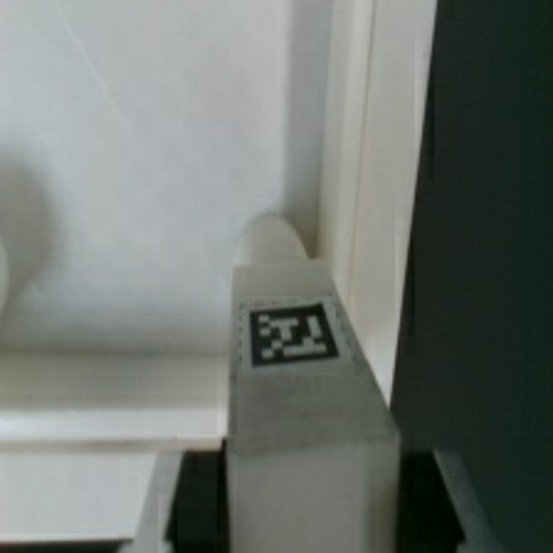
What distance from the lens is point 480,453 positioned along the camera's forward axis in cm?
19.6

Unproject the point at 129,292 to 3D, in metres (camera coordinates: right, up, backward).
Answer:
(-0.059, -0.004, -0.151)

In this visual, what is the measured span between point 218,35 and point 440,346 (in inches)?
4.90

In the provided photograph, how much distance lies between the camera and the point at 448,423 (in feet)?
0.621

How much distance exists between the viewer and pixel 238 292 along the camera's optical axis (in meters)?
0.100

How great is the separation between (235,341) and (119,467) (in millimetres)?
76

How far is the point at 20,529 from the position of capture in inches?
5.25

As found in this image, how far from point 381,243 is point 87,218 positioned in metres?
0.107

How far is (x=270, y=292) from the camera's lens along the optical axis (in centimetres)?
9.8

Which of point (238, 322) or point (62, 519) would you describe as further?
point (62, 519)

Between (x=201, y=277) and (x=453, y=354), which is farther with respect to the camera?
(x=453, y=354)

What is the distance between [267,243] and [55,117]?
0.257 ft

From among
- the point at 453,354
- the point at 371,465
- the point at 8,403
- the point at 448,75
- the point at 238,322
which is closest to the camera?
the point at 371,465

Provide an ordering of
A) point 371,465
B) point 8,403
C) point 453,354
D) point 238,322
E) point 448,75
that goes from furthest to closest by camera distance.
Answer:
point 453,354 → point 448,75 → point 8,403 → point 238,322 → point 371,465

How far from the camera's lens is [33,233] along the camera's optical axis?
142mm

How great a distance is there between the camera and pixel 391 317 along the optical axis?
0.142 meters

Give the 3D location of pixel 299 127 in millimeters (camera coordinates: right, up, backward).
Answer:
(7, 31, -150)

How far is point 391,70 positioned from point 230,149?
0.060 m

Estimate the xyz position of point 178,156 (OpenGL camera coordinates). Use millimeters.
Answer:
(-38, 24, -145)

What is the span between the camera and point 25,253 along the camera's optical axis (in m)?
0.143

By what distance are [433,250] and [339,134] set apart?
0.213 feet

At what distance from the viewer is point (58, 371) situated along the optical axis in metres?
0.144

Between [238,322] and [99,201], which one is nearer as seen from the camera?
[238,322]
